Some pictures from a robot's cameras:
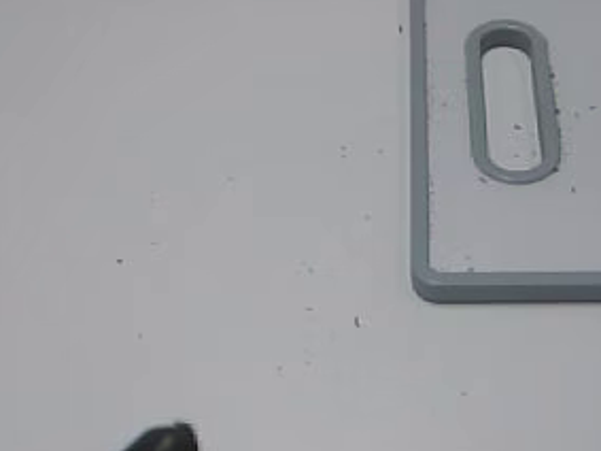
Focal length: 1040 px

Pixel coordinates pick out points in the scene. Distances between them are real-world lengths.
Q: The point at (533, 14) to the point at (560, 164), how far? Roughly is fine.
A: 11 cm
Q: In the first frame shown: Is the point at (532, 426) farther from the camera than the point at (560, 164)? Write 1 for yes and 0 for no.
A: 0
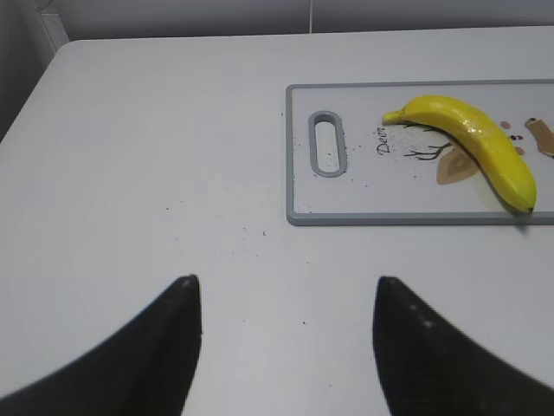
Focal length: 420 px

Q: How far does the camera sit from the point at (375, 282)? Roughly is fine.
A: 38 cm
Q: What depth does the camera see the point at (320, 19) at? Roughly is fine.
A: 67 cm
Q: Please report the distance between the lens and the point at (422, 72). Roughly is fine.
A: 58 cm
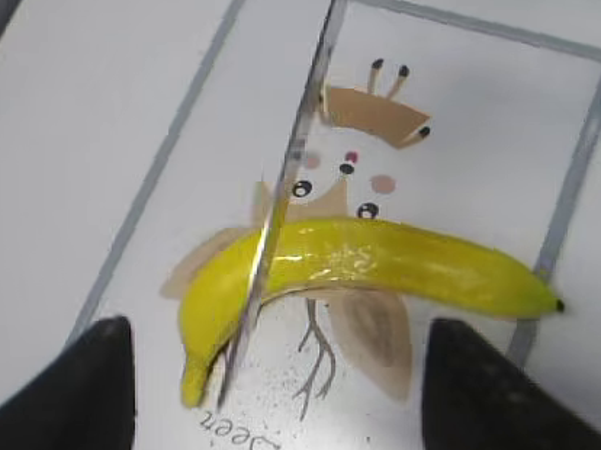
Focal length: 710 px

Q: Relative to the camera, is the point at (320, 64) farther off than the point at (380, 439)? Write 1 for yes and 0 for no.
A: 1
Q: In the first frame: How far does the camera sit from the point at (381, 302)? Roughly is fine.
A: 42 cm
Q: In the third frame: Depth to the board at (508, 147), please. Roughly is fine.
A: 37 cm
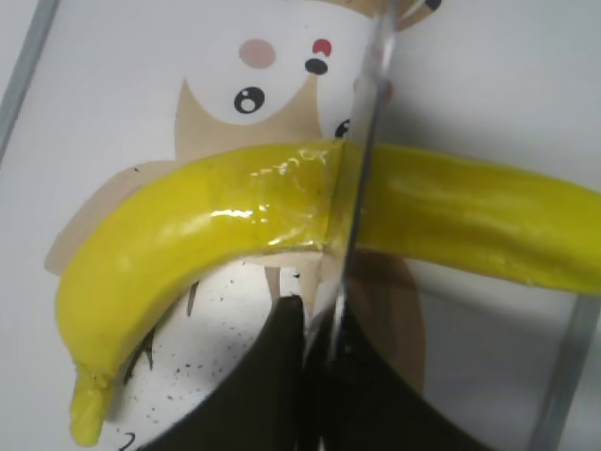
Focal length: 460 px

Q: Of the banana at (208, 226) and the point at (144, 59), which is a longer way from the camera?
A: The point at (144, 59)
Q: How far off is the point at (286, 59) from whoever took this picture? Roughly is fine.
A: 14 cm
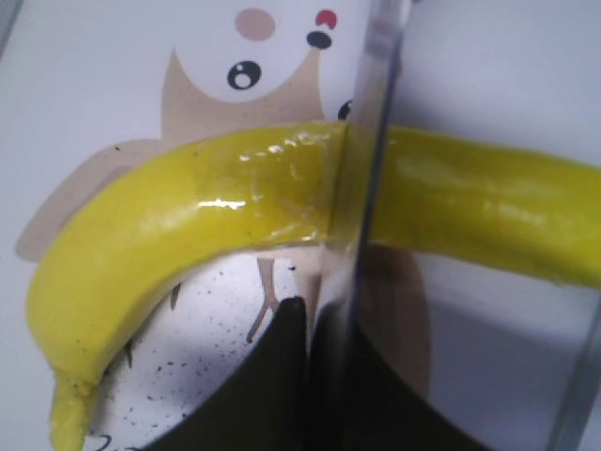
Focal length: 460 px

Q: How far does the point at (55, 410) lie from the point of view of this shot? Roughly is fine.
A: 12 cm
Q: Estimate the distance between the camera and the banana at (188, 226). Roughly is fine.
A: 10 cm
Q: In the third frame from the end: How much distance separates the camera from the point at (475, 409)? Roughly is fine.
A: 11 cm
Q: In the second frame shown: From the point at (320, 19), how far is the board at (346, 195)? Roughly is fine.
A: 37 cm
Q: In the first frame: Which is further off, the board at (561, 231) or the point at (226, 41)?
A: The point at (226, 41)
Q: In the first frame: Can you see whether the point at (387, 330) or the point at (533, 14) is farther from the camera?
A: The point at (533, 14)
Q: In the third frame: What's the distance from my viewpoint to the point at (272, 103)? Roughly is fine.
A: 40 cm
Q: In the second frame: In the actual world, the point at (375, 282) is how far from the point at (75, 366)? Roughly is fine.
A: 33 cm
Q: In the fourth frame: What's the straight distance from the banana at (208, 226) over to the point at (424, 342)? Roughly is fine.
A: 8 cm
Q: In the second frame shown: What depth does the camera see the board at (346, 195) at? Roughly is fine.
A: 43 cm
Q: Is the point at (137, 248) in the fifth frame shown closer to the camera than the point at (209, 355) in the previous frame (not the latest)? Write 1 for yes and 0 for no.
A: 1
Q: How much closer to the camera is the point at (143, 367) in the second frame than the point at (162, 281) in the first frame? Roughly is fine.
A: 35 cm
